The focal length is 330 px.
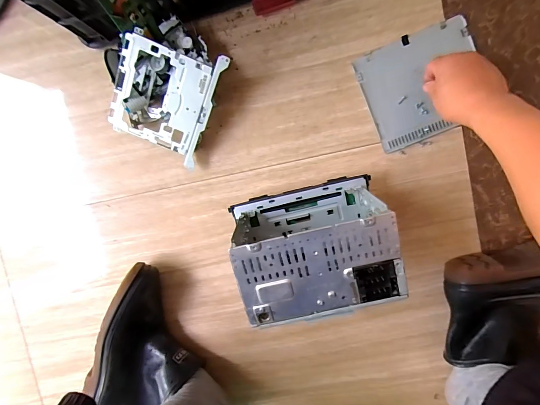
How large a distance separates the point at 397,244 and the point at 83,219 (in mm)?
864

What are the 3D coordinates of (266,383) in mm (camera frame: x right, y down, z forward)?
(-7, 321, 575)

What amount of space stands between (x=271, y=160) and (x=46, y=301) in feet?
1.803

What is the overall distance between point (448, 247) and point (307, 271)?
0.317 metres

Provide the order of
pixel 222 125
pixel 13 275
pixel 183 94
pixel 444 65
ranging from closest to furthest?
1. pixel 444 65
2. pixel 183 94
3. pixel 222 125
4. pixel 13 275

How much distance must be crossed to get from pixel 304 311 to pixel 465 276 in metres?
0.275

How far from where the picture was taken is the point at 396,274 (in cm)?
34.5

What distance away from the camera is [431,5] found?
49.8 centimetres

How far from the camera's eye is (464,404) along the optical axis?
1.580 ft

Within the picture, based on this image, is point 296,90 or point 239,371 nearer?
point 296,90

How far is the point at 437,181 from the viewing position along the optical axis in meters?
0.515

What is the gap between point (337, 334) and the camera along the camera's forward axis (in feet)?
1.815

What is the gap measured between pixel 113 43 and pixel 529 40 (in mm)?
648

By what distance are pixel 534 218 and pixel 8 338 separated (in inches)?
52.95

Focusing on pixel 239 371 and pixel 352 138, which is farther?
pixel 239 371

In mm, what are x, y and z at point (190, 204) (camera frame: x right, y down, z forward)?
(-135, 3, 551)

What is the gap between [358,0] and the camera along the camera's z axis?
0.503 m

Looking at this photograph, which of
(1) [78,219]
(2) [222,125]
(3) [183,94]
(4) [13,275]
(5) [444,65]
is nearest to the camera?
(5) [444,65]

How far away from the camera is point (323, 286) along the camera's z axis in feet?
1.158

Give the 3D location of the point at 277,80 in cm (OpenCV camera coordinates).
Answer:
(1.1, -19.5, 52.1)

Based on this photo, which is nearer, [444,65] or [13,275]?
[444,65]

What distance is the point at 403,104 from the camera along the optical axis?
50.8 cm

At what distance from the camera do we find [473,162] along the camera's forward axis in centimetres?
51.5
